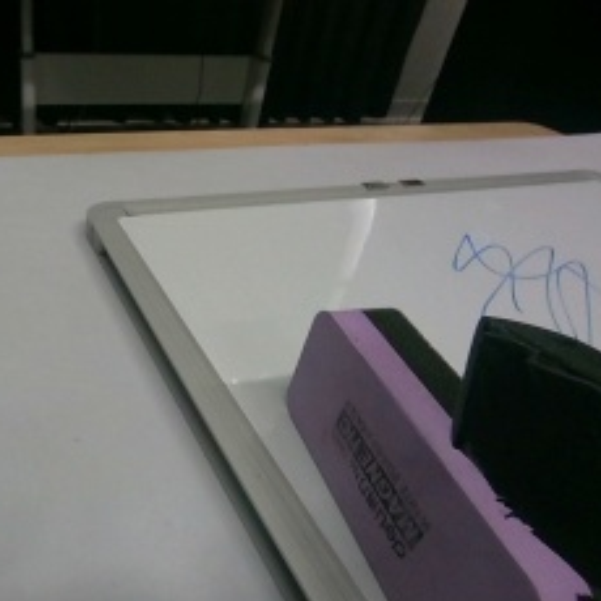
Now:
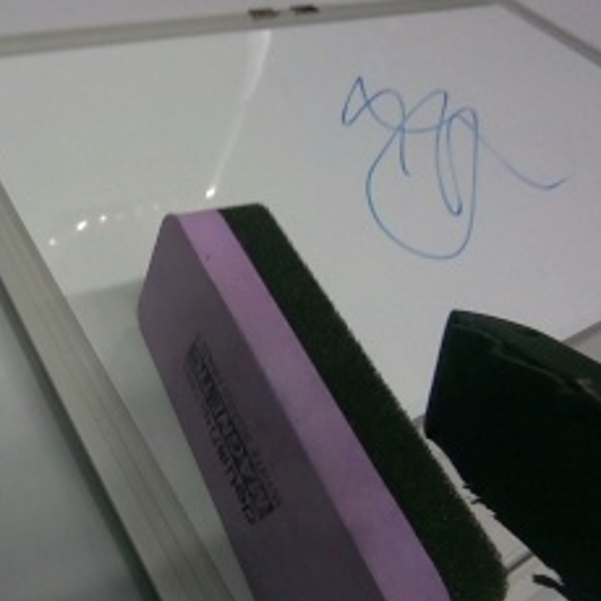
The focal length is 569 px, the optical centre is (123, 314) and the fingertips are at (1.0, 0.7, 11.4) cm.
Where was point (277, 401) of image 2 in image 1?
[423, 438]
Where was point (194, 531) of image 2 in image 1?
[345, 569]
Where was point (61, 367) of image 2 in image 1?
[225, 434]
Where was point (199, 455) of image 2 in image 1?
[347, 512]
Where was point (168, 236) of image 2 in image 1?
[320, 327]
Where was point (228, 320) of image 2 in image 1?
[375, 382]
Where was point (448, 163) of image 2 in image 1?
[560, 304]
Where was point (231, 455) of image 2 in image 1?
[380, 499]
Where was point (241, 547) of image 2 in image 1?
[390, 582]
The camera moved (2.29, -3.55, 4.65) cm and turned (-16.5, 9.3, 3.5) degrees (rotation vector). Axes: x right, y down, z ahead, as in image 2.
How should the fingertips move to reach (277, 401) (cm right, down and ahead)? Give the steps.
Same point in image 1: (423, 438)
Lens distortion: small
Corrected for the turn = (423, 438) rotated by (16.5, -9.3, -3.5) degrees = (311, 255)
Disparity in y = 255 - 401 = -146 px
Pixels from centre = 255 - 314 = -59 px
Depth = (focal length × move down - pixels from centre × move ahead) / disparity = (569 × (-3.55) - (-59) × 4.65) / (-146) = (-2019.95 - (-274.35)) / (-146) = -1745.6 / (-146) = 12.0 cm
Right of the camera = (x - centre x) × depth / focal length = (277 - 123) × 12.0 / 569 = 3.2 cm
Down from the camera = (y - centre y) × depth / focal length = (401 - 314) × 12.0 / 569 = 1.8 cm
Offset = (right, down, depth) - fingertips = (3.2, 1.8, 12.0) - (1.0, 0.7, 11.4) = (2.2, 1.1, 0.6) cm
Would the fingertips close on that exact spot? maybe
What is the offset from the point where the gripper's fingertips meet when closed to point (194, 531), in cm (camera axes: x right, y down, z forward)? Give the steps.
Same point in image 1: (345, 569)
Lens distortion: small
Corrected for the turn = (345, 569) rotated by (16.5, -9.3, -3.5) degrees = (240, 374)
Disparity in y = 374 - 531 = -157 px
Pixels from centre = 374 - 314 = 60 px
Depth = (focal length × move down - pixels from centre × move ahead) / disparity = (569 × (-3.55) - 60 × 4.65) / (-157) = (-2019.95 - 279) / (-157) = -2298.95 / (-157) = 14.6 cm
Right of the camera = (x - centre x) × depth / focal length = (194 - 123) × 14.6 / 569 = 1.8 cm
Down from the camera = (y - centre y) × depth / focal length = (531 - 314) × 14.6 / 569 = 5.6 cm
Offset = (right, down, depth) - fingertips = (1.8, 5.6, 14.6) - (1.0, 0.7, 11.4) = (0.8, 4.9, 3.2) cm
Would the fingertips close on that exact spot? no
